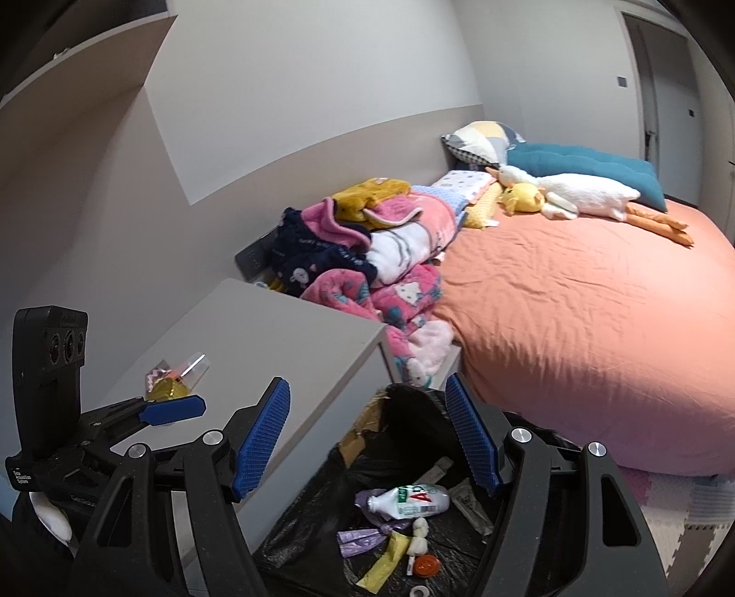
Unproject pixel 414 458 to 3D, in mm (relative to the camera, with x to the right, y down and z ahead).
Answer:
(84, 274, 462)

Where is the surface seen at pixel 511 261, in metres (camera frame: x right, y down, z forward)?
(0.492, -0.163, 0.870)

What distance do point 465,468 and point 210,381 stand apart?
0.476 metres

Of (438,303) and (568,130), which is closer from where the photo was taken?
(438,303)

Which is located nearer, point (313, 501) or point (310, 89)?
point (313, 501)

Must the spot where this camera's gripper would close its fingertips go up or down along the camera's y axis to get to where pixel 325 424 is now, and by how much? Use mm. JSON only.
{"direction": "down", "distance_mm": 110}

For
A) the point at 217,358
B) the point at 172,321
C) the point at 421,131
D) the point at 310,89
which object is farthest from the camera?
the point at 421,131

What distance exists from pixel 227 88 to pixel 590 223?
1.428 m

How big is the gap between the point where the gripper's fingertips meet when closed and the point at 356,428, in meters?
0.298

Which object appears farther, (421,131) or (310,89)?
(421,131)

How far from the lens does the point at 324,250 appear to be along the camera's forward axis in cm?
62.5

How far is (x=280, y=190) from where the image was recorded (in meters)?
0.742

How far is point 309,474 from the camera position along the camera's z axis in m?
0.333

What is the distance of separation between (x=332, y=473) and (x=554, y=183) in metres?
1.451

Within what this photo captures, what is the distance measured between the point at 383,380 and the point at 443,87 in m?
1.835

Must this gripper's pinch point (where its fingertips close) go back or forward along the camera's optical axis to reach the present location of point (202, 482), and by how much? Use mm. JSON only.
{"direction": "back", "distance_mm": 75}

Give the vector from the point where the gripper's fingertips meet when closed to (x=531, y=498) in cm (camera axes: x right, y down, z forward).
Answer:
(3.9, 1.0, -8.0)

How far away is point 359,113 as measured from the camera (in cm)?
89.0

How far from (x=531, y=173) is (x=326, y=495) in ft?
5.518

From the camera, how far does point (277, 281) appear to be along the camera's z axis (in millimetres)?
750

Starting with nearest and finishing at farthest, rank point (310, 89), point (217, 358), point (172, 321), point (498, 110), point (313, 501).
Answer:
1. point (313, 501)
2. point (217, 358)
3. point (172, 321)
4. point (310, 89)
5. point (498, 110)

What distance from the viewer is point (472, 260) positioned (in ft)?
3.051

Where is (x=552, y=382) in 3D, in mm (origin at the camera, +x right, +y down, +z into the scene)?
(472, 187, 594)

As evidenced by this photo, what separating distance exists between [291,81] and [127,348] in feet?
2.880

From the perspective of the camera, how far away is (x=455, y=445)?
41.3 centimetres

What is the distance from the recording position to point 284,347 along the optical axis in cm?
41.2

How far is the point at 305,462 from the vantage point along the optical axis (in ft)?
1.052
